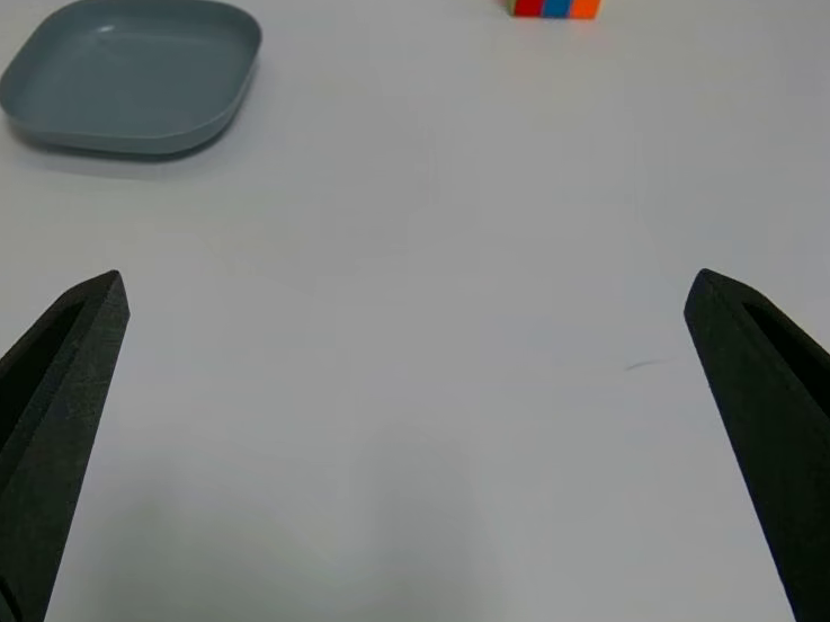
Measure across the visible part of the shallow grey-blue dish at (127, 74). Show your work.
Actual span ≈ 13.2 cm
Edges: (10, 64), (248, 83)
Apparent span = sqrt((248 - 10)^2 + (83 - 64)^2) = 239 px
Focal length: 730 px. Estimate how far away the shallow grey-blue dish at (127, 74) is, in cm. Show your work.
Depth = focal length * actual span / apparent span = 730 * 13.2 / 239 = 40.3 cm
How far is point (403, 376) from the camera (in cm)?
30.7
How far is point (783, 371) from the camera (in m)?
0.091
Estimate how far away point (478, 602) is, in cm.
25.1
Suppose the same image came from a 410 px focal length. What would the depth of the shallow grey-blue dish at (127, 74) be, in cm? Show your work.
Depth = focal length * actual span / apparent span = 410 * 13.2 / 239 = 22.6 cm
